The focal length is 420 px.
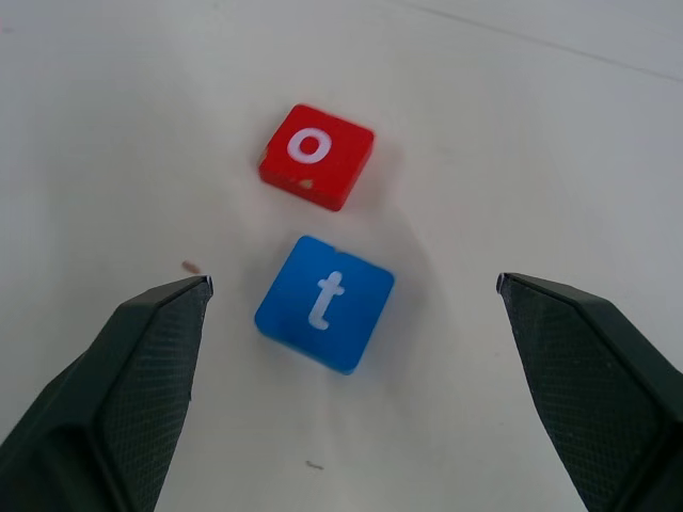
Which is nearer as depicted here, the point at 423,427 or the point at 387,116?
the point at 423,427

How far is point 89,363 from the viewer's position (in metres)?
0.063

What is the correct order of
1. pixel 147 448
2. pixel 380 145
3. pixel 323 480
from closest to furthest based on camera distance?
pixel 147 448 < pixel 323 480 < pixel 380 145

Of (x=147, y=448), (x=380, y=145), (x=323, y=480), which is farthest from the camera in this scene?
(x=380, y=145)

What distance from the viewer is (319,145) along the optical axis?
154 millimetres

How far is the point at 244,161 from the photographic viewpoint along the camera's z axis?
165 millimetres

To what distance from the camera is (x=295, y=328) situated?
0.125m

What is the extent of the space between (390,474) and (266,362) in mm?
49

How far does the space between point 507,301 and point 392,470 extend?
0.194ft

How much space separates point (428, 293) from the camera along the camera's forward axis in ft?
0.464

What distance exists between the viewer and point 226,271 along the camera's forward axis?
145 millimetres

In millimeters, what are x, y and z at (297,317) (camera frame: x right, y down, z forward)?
(-12, 18, 126)

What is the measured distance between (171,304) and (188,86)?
13.5 cm

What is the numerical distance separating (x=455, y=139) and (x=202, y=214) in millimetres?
103

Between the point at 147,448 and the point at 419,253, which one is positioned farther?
the point at 419,253

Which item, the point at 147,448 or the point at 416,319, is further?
the point at 416,319

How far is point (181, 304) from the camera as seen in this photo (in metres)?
0.087

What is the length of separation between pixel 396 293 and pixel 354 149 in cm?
5.4

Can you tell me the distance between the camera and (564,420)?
7.6 centimetres

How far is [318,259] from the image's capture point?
0.442ft

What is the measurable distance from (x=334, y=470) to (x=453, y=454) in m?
0.034

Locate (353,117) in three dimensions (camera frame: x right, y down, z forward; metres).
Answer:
(0.007, -0.057, 0.174)

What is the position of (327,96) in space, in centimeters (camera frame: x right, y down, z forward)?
(-0.4, -6.8, 18.0)
